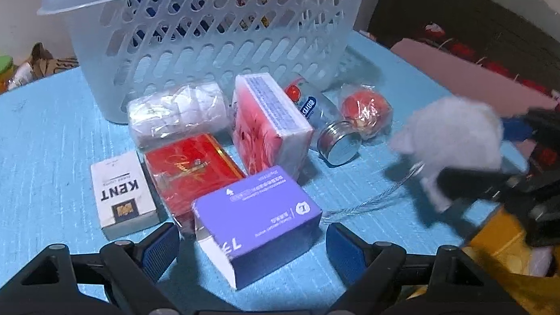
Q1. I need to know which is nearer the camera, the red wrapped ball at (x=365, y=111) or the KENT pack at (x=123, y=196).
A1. KENT pack

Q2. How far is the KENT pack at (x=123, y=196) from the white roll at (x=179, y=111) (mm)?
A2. 70

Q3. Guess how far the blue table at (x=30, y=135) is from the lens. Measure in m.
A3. 0.240

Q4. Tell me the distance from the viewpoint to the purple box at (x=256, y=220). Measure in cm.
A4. 14.0

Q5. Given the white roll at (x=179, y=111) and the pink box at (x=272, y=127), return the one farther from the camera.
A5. white roll

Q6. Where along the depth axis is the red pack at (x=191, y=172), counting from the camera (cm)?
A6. 18.3

